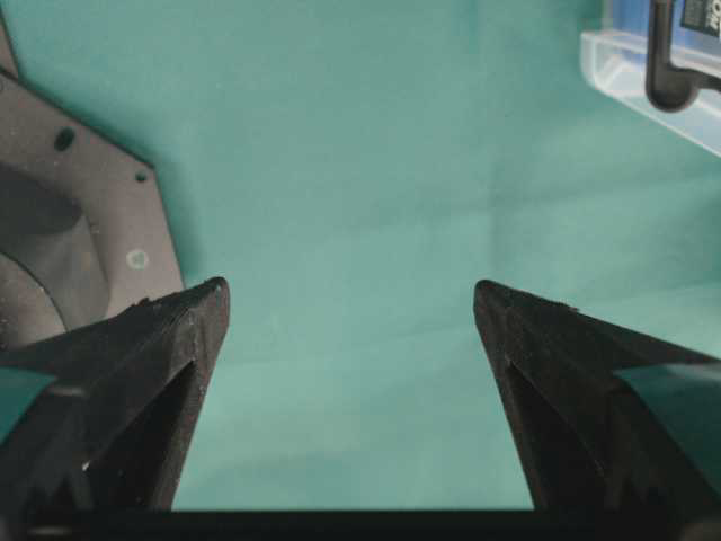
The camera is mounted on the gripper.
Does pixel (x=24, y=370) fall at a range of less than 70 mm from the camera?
no
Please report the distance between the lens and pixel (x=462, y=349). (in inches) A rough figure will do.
roughly 18 in
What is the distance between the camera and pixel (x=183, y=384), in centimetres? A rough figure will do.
roughly 14 cm
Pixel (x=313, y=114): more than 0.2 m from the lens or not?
yes
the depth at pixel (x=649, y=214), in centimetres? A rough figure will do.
roughly 44 cm
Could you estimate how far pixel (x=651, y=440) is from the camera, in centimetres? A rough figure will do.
roughly 9 cm
